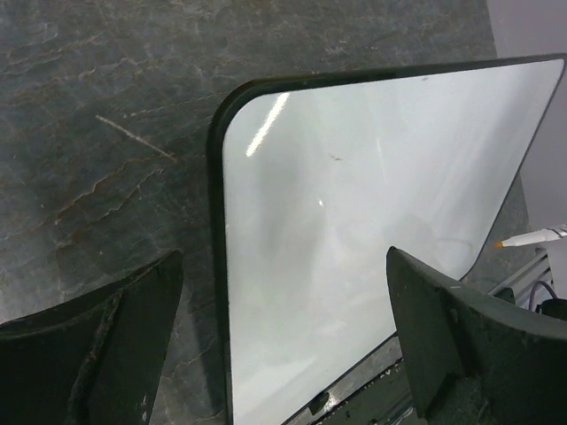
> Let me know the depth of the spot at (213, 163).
approximately 0.137 meters
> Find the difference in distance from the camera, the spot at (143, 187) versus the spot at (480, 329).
approximately 0.209 meters
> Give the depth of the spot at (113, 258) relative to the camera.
approximately 0.268 meters
